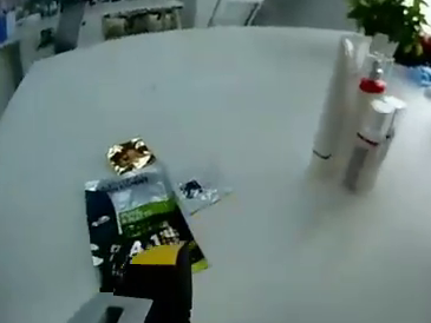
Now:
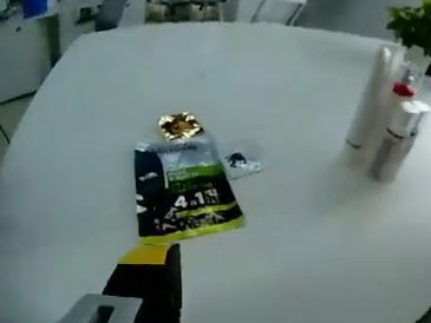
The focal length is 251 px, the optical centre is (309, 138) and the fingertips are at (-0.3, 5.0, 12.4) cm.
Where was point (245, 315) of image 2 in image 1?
out of view
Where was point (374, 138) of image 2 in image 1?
[345, 145]
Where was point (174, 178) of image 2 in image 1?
[127, 220]
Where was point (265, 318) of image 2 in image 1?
out of view
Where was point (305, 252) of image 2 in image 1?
[279, 291]
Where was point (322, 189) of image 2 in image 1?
[292, 210]
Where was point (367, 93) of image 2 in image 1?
[332, 93]
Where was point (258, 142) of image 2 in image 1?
[215, 165]
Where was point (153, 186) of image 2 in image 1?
[106, 232]
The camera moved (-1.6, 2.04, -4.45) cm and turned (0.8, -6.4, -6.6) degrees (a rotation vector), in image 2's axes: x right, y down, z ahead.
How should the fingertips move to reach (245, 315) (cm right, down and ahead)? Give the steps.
Match in image 1: out of view, so can't triangulate
Depth by eye ≈ 17.0 cm
Right of the camera ≈ -5.5 cm
Down from the camera ≈ 15.1 cm
Offset = (right, down, depth) − fingertips = (-5.5, 15.1, 17.0) − (-0.3, 5.0, 12.4) = (-5.2, 10.1, 4.6) cm
Between the fingers? no
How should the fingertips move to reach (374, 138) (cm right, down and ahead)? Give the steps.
Match in image 1: (345, 145)
Lens distortion: small
Corrected for the turn = (345, 145) rotated by (-0.8, 6.4, 6.6) degrees = (373, 155)
Disparity in y = 155 − 138 = 17 px
Pixels from centre = 155 − 138 = 17 px
Depth = (focal length × move down − pixels from centre × move ahead) / disparity = (251 × 2.04 − 17 × (-4.45)) / 17 = (512.04 − (-75.65)) / 17 = 587.69 / 17 = 34.6 cm
Right of the camera ≈ 9.3 cm
Down from the camera ≈ -0.1 cm
Offset = (right, down, depth) − fingertips = (9.3, -0.1, 34.6) − (-0.3, 5.0, 12.4) = (9.6, -5.1, 22.2) cm
Between the fingers? no
